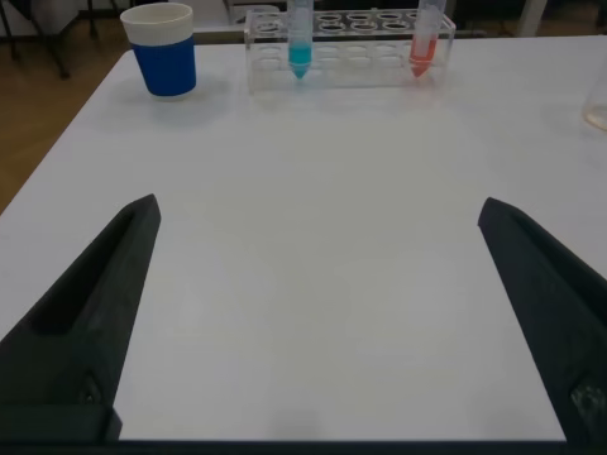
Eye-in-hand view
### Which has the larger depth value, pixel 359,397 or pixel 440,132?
Of pixel 359,397 and pixel 440,132, the more remote from the camera is pixel 440,132.

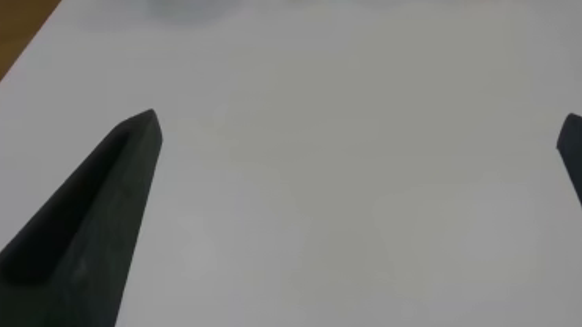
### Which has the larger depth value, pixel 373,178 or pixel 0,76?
Of pixel 373,178 and pixel 0,76, the more remote from the camera is pixel 0,76.

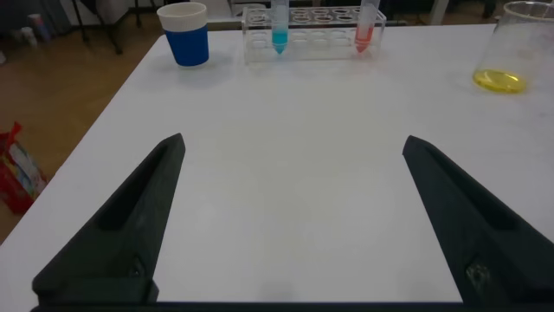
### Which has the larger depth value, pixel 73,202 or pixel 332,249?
Of pixel 73,202 and pixel 332,249, the more remote from the camera is pixel 73,202.

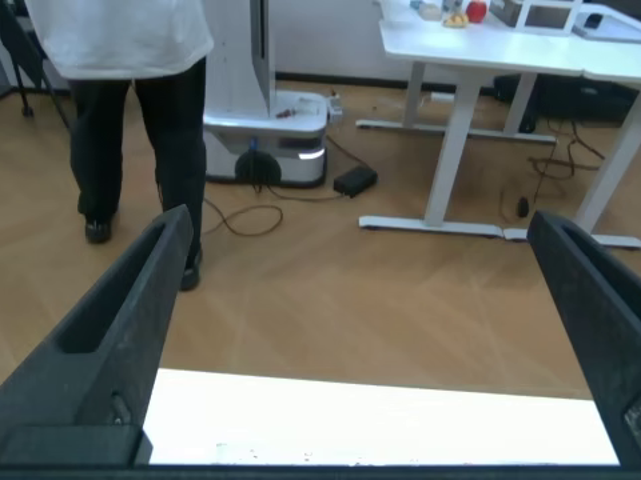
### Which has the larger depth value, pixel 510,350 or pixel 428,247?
Of pixel 510,350 and pixel 428,247, the more remote from the camera is pixel 428,247.

